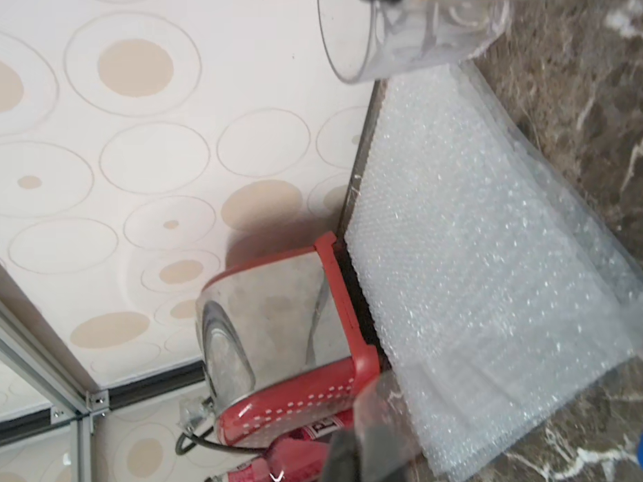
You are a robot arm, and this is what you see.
Which has more distance from the camera: the point at (373, 104) or the point at (47, 331)?
=> The point at (47, 331).
Which has more distance from the camera: the point at (150, 303) or the point at (370, 179)?
=> The point at (150, 303).
Which has more distance from the camera: the point at (621, 202) or the point at (45, 473)?
=> The point at (45, 473).
Based on this photo, what's the distance between the point at (45, 473) and the point at (47, 331), in cm?
=> 31.1 cm.
The point at (72, 452) is how far from the camera, in cm?
=> 86.7 cm.
